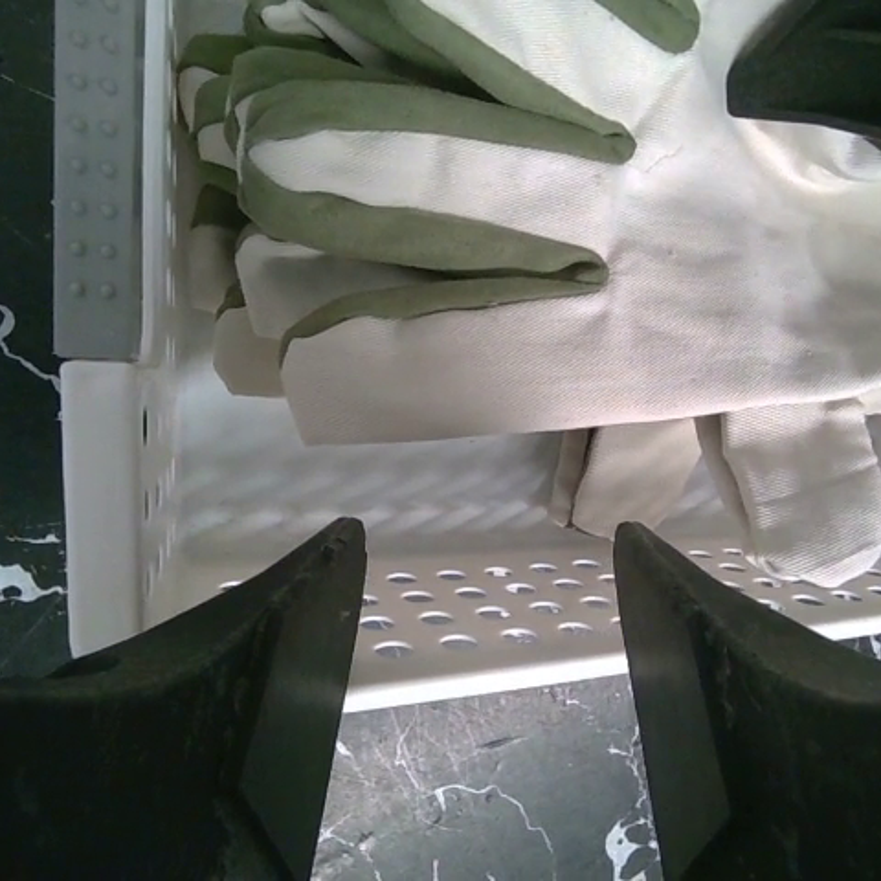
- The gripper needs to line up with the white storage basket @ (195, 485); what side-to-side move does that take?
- 8.1 cm to the left
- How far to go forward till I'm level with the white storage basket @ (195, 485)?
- 3.6 cm
